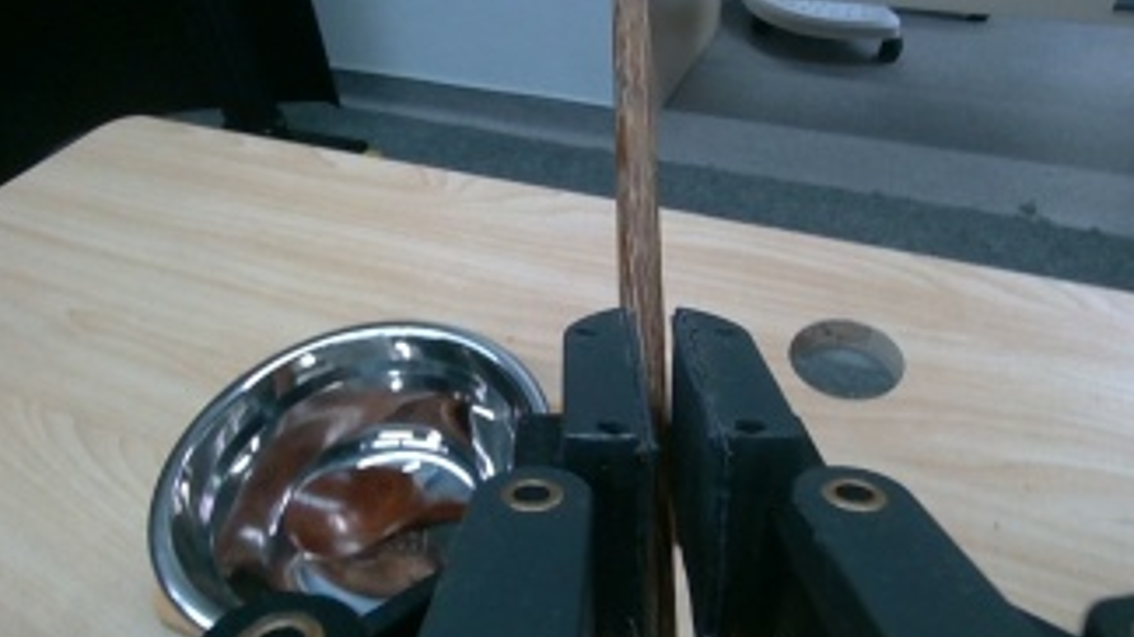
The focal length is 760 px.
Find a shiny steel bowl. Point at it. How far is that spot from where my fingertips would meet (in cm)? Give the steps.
Where the fingertips would meet: pixel (645, 369), depth ≈ 11.2 cm
Shiny steel bowl: pixel (327, 463), depth ≈ 29.6 cm
Ahead = object depth - fingertip depth = 29.6 - 11.2 = 18.4 cm
Right of the fingertips ≈ -11.0 cm
Down from the fingertips ≈ 4.8 cm
Distance = sqrt(ahead^2 + right^2 + down^2) = sqrt(18.4^2 + (-11.0)^2 + 4.8^2) = 22.0 cm
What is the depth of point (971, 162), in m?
1.476
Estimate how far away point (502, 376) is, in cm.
28.4
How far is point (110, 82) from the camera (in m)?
1.347
